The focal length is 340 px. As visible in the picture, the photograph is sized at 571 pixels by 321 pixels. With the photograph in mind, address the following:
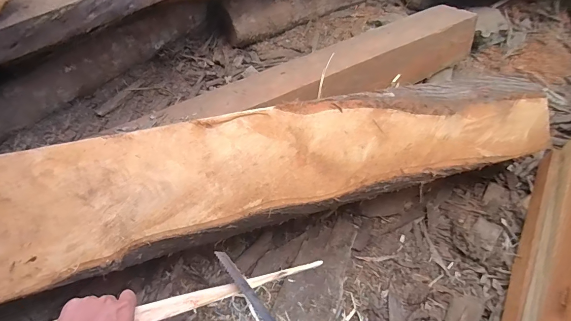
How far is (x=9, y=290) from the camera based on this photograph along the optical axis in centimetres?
59.3

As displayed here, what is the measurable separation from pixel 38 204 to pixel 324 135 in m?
0.642

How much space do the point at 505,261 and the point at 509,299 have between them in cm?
13.8

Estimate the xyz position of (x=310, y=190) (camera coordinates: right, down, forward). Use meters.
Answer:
(0.055, 0.073, 0.832)

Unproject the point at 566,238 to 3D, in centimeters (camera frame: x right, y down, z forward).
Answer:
(62.5, 17.4, 84.2)

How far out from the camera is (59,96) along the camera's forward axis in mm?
1167

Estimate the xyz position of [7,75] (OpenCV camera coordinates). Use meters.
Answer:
(-0.943, -0.288, 1.059)

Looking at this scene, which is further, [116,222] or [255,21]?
[255,21]

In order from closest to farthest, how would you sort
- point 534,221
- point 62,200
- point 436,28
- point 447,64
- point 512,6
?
1. point 62,200
2. point 534,221
3. point 436,28
4. point 447,64
5. point 512,6

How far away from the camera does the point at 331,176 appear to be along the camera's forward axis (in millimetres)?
852

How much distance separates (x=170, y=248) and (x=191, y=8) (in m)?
1.106

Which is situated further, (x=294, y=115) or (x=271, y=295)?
(x=271, y=295)

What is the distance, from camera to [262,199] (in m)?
0.790

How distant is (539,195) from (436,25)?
69.6 cm

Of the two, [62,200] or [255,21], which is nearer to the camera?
[62,200]

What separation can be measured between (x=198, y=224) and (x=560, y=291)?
2.457 ft

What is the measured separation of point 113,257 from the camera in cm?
66.1

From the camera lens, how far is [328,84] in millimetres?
1159

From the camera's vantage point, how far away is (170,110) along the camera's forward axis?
3.671 ft

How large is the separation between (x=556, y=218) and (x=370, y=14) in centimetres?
124.0

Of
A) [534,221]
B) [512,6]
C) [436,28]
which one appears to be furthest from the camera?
[512,6]

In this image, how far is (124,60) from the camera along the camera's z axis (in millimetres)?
1285

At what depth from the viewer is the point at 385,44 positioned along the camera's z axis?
1343mm
